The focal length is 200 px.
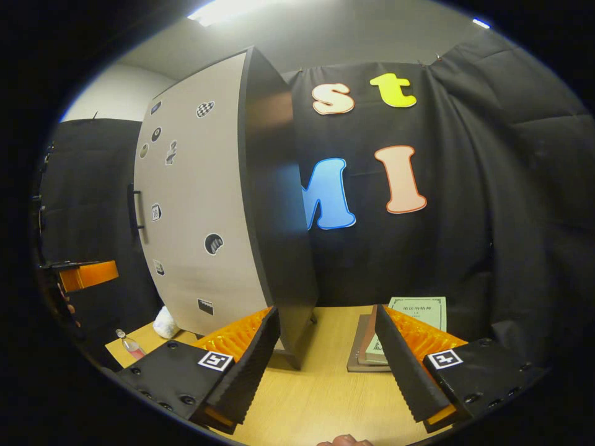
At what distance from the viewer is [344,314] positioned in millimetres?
621

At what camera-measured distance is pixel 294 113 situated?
75.5 centimetres

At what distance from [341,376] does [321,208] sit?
2.106 feet

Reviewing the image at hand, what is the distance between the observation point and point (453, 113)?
1.716 ft

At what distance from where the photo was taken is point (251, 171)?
0.32m

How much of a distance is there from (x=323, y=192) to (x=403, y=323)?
675 millimetres

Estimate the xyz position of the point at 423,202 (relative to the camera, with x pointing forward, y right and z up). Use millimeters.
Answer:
(641, 478, 95)

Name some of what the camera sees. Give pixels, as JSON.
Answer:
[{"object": "table", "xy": [325, 396]}]

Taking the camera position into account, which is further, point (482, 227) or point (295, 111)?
point (295, 111)

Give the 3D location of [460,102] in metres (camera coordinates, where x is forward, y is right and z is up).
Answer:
(0.458, 0.659, 0.607)

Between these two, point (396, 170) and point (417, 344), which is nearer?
point (417, 344)

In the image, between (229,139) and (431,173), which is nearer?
(229,139)

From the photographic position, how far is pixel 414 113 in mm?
624

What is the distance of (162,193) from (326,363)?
2.042 ft

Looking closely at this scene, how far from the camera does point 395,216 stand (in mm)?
684

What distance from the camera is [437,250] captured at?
2.037 ft

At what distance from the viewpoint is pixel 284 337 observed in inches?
13.22

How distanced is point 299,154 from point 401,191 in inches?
17.18
